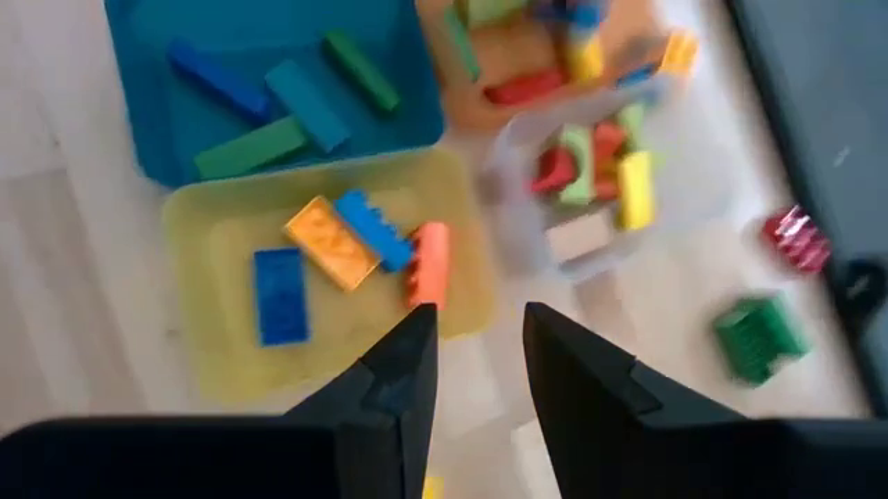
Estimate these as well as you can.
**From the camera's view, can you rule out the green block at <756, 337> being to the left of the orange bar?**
Yes.

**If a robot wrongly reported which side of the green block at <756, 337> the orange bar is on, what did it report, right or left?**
Right.

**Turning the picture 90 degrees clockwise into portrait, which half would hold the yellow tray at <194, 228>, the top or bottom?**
Top.

